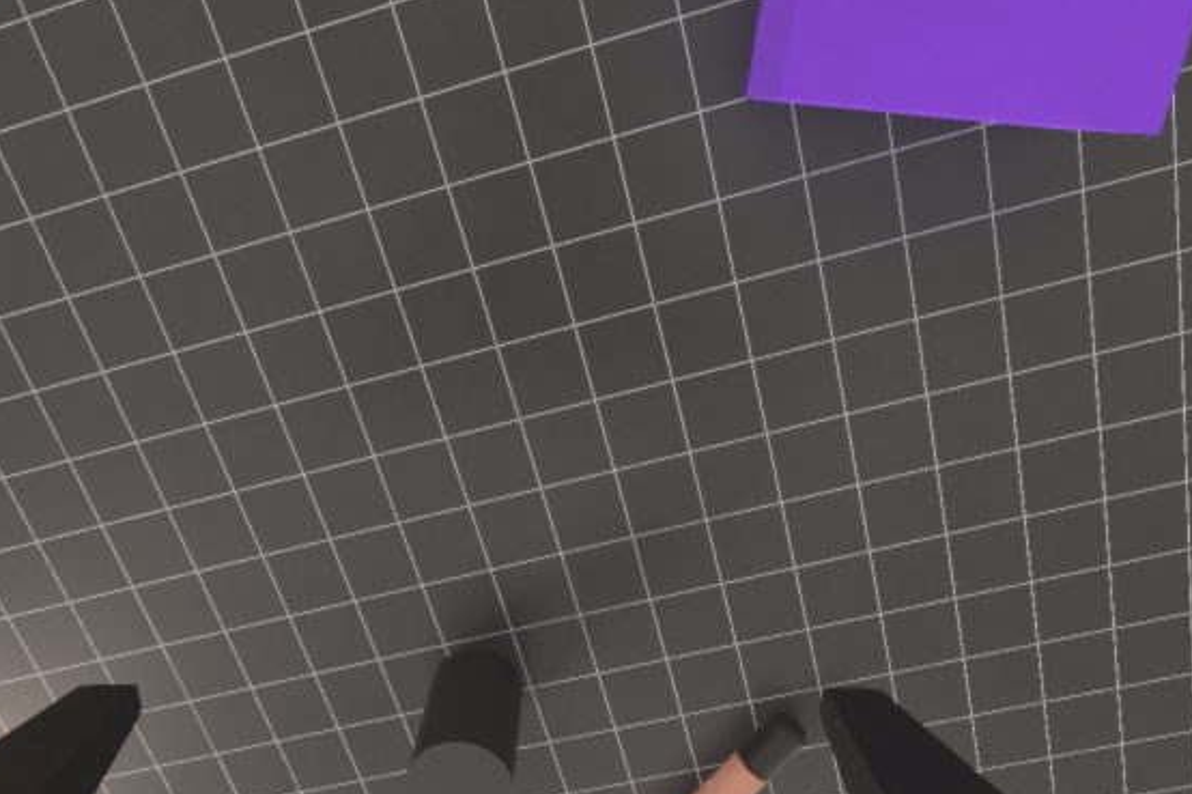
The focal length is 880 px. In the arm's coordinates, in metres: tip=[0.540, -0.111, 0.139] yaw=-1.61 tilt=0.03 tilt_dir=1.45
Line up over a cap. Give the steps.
Cap: pixel (467, 741)
Going straight down, the gripper lands at: (513, 500)
Gap right in the picture ~ -0.006 m
Gap up in the picture ~ -0.033 m
Picture right, in the arm's axes = (cos(yaw), sin(yaw)) = (cos(-1.61), sin(-1.61)) = (-0.039, -0.999)
Picture up, in the arm's axes = (-sin(yaw), cos(yaw)) = (0.999, -0.039)
Move = gap right * picture right + gap up * picture up = -0.006 * (-0.039, -0.999) + (-0.033) * (0.999, -0.039) = (-0.033, 0.007) m
Goal = tip + move = (0.540, -0.111) + (-0.033, 0.007) = (0.507, -0.104) m
Distance to move = sqrt((-0.033)**2 + 0.007**2) = 0.034 m
Lined up before moving (within 0.02 m)? 0.034 >= 0.02, so no
